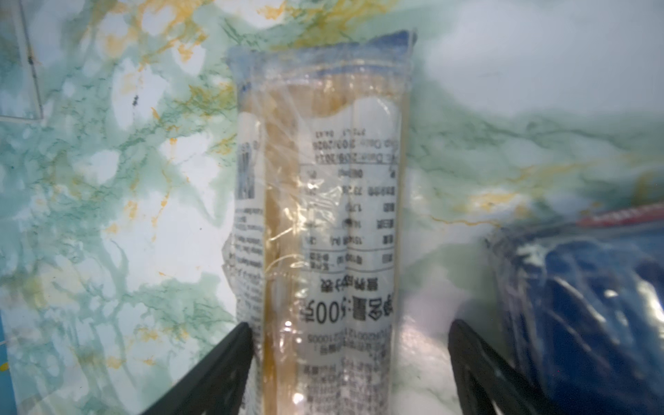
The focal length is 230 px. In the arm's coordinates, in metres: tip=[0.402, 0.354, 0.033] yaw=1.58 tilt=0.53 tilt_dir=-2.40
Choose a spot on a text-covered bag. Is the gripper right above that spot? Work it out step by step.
Text-covered bag: pixel (323, 215)
Spot straight below the gripper: (346, 334)
Offset right in the picture ≈ -0.005 m
Offset up in the picture ≈ 0.046 m
Picture right, in the arm's axes = (cos(yaw), sin(yaw)) = (cos(1.58), sin(1.58)) = (-0.009, 1.000)
Picture up, in the arm's axes = (-sin(yaw), cos(yaw)) = (-1.000, -0.009)
Move = offset right · picture right + offset up · picture up = -0.005 · (-0.009, 1.000) + 0.046 · (-1.000, -0.009) = (-0.046, -0.005) m
Target = tip + move = (0.402, 0.354) + (-0.046, -0.005) = (0.356, 0.349) m
Distance to move = √((-0.046)² + (-0.005)²) = 0.046 m
Lined up (within 0.02 m)? 0.046 ≥ 0.02, so no
